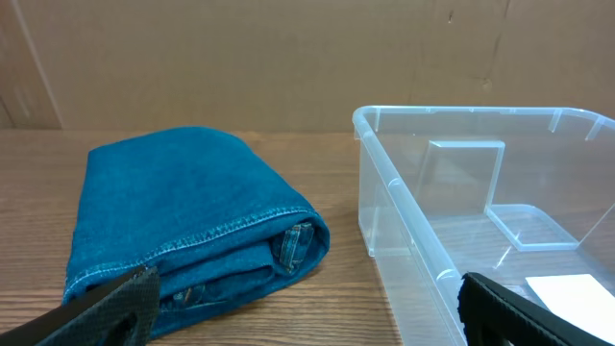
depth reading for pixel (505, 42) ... 0.564 meters
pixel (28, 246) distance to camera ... 0.330 meters
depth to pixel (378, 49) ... 0.557 meters
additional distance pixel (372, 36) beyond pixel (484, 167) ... 0.172 meters
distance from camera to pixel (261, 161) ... 0.392 meters
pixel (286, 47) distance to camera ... 0.546 meters
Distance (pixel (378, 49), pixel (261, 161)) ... 0.322 meters
